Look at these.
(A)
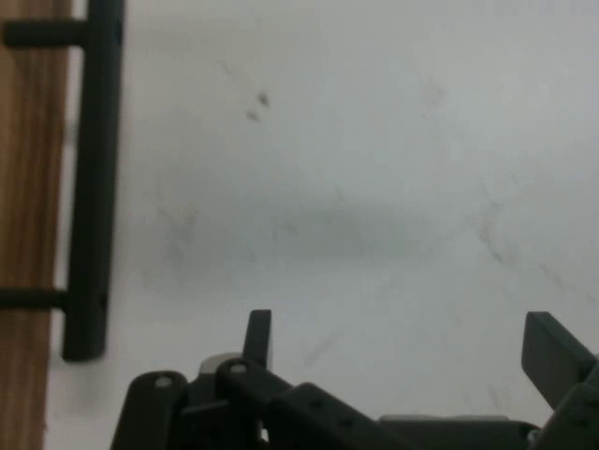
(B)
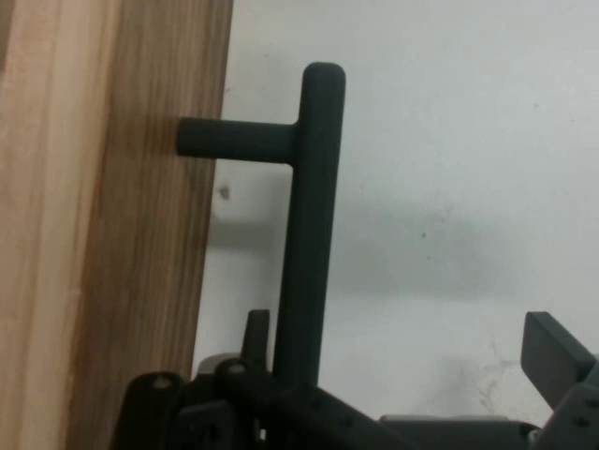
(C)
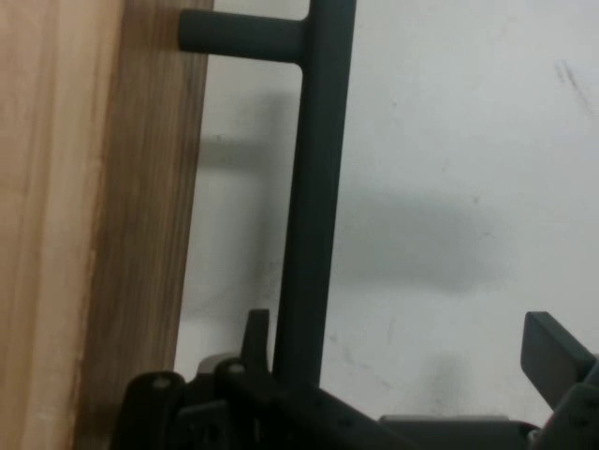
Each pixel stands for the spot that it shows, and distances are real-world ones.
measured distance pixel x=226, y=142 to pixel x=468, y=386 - 15.2 centimeters.
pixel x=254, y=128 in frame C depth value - 25.5 centimeters.
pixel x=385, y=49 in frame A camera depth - 33.6 centimeters.
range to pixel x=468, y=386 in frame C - 24.8 centimeters.
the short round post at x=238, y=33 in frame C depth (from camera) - 15.7 centimeters.
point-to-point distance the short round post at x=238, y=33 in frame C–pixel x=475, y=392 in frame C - 18.1 centimeters.
